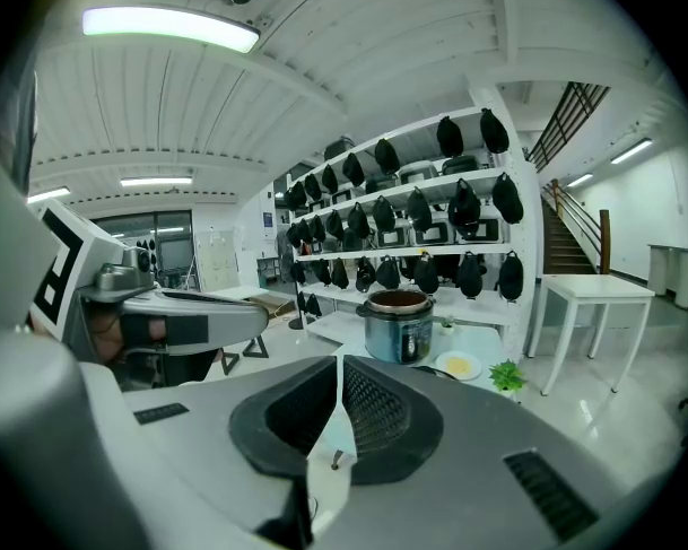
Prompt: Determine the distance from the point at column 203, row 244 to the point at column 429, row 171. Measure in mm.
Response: 4490 mm

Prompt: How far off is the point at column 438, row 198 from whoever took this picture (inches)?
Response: 50.3 in

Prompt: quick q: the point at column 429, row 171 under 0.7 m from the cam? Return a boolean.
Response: false

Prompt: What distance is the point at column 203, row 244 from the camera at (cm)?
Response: 327.3 cm

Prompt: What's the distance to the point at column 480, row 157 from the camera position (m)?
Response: 1.041 m

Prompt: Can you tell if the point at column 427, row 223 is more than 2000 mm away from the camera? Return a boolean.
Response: false

